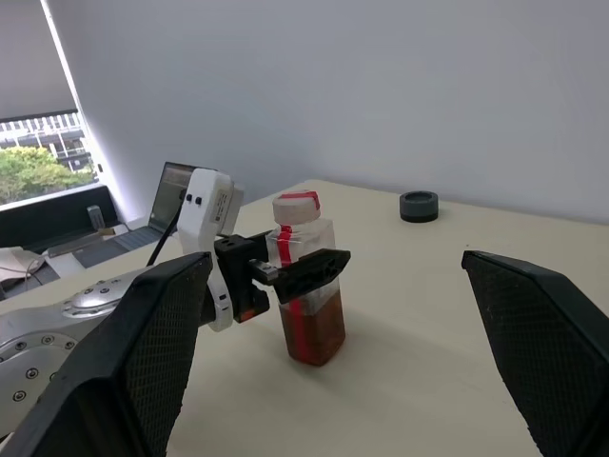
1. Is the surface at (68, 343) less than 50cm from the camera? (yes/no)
Yes
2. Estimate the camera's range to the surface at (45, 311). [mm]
About 243mm from the camera.
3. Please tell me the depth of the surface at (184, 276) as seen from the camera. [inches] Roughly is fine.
I'd estimate 3in.
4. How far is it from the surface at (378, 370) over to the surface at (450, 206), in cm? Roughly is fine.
Around 43cm.
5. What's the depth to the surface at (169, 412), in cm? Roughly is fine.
It's about 7cm away.
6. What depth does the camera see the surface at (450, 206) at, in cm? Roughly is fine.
68cm from the camera.
